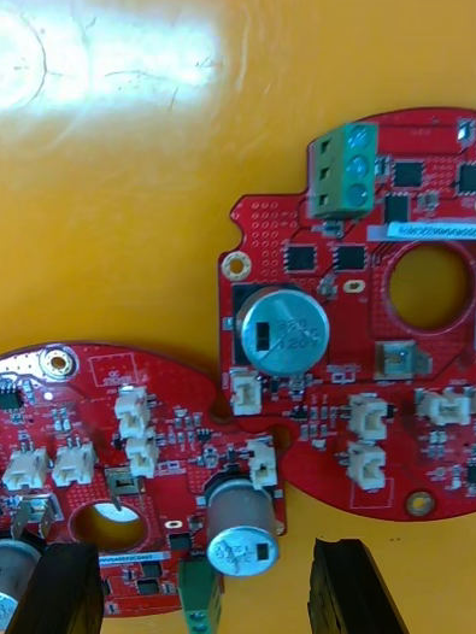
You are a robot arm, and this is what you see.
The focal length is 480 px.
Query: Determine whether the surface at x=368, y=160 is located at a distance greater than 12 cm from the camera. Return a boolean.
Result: False
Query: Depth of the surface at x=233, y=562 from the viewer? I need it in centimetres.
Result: 10.3 cm
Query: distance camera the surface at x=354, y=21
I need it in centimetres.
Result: 9.9 cm
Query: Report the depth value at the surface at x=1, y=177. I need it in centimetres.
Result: 10.3 cm
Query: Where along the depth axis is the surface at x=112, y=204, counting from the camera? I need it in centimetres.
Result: 10.6 cm
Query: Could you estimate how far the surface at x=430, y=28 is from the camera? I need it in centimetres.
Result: 10.0 cm
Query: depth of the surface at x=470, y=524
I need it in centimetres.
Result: 13.3 cm
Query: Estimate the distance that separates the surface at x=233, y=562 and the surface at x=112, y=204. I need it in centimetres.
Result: 8.4 cm
